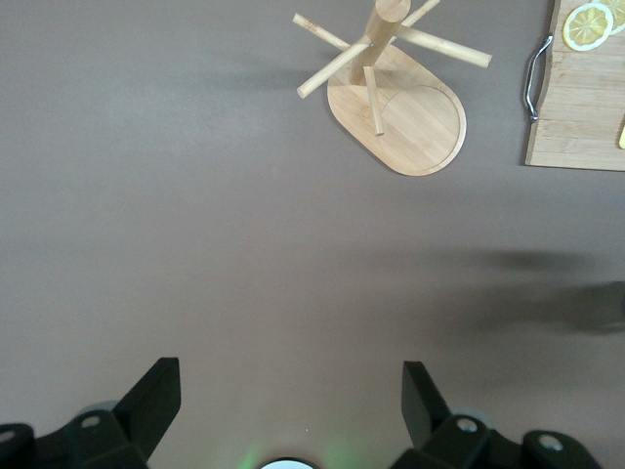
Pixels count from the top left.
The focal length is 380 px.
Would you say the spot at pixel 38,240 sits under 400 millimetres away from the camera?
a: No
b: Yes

a

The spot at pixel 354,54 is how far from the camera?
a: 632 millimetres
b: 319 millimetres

b

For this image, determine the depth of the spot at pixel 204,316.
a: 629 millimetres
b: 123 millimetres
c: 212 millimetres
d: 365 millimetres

a

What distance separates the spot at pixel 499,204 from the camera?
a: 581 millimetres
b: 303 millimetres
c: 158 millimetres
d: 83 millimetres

a

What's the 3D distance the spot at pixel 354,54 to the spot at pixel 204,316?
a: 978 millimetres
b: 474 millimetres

b

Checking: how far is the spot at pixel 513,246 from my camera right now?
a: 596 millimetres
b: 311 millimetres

a

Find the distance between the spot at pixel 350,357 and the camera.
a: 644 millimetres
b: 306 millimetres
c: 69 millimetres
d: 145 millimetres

a

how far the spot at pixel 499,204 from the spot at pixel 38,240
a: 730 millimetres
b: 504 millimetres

a

